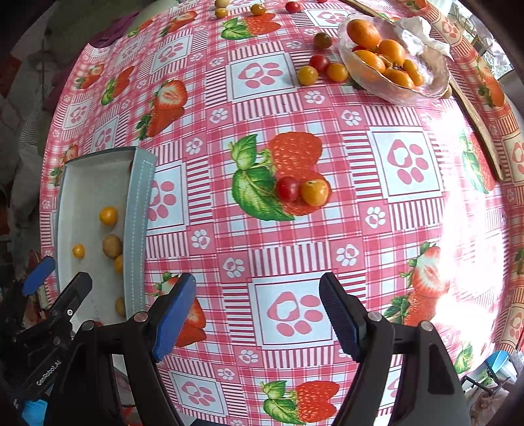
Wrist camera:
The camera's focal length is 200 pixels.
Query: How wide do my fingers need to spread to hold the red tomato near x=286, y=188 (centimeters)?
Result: Maybe 1.9 cm.
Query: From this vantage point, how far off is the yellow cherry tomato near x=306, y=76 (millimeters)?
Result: Estimated at 153 mm.
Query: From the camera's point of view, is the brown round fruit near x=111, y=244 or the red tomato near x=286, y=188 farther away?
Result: The brown round fruit is further.
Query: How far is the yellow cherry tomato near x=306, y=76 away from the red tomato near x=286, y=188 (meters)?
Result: approx 0.118 m
